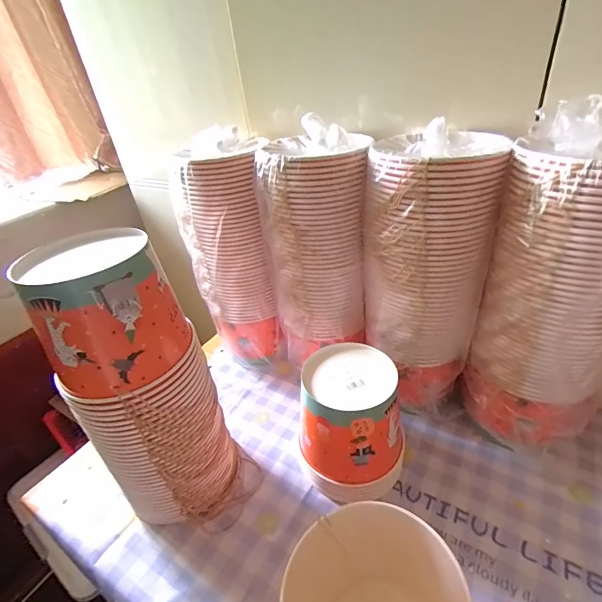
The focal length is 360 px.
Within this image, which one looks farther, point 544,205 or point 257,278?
point 257,278

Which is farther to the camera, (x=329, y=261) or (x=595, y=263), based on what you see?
(x=329, y=261)

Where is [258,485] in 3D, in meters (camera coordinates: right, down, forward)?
(-0.065, 0.284, 0.549)

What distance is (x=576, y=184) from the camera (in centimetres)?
33.7

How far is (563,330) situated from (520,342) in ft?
0.187

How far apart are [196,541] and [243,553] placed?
0.070m

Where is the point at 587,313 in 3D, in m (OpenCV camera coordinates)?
(0.308, 0.013, 0.385)

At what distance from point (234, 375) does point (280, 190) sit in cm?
42.0

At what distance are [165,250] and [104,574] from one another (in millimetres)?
1021

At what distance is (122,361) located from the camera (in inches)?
14.34

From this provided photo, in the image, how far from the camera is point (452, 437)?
23.33 inches

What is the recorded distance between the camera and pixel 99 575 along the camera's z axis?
1.535 ft

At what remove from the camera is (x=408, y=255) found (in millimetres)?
454

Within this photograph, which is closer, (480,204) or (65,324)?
(65,324)

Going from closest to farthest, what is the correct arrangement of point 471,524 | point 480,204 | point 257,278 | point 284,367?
point 480,204, point 471,524, point 257,278, point 284,367

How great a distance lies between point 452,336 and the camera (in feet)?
1.704

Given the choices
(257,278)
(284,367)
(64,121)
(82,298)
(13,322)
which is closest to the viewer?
(82,298)

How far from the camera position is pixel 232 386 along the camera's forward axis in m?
0.731

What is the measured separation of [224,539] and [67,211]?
74.2 cm

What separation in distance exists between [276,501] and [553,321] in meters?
0.439

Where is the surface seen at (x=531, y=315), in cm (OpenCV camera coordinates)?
(27.1, 1.8, 42.1)

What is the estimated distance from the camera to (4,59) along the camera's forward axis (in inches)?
56.86

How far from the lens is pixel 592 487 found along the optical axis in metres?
0.501
